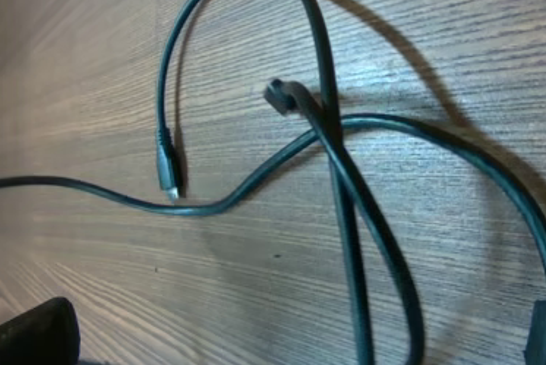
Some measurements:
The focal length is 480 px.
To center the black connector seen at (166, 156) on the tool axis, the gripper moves 3.6 inches left and 2.2 inches down.
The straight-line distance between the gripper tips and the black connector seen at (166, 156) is 8.8 inches.
